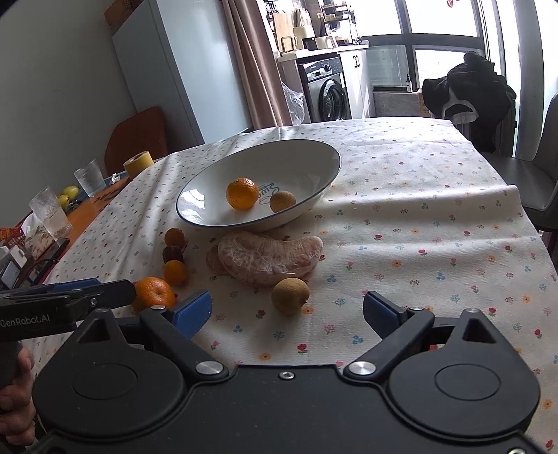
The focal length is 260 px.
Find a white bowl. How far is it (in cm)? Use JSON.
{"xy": [301, 167], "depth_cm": 33.9}
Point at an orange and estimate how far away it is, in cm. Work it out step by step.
Pixel: (243, 189)
Endpoints: (226, 193), (258, 193)
Apparent span = 258 − 226 = 32 px
Real span ≈ 3.9 cm
Distance = focal length × real span / apparent span = 260 × 3.9 / 32 = 31.7 cm
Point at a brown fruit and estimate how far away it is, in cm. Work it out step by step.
Pixel: (291, 293)
Endpoints: (278, 310), (301, 280)
Apparent span = √((301 − 278)² + (310 − 280)²) = 38 px
Real span ≈ 2.8 cm
Distance = focal length × real span / apparent span = 260 × 2.8 / 38 = 19.2 cm
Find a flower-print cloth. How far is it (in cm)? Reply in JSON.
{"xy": [417, 221], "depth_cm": 22.7}
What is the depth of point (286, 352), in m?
0.16
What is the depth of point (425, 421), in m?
0.04
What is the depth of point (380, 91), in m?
2.38
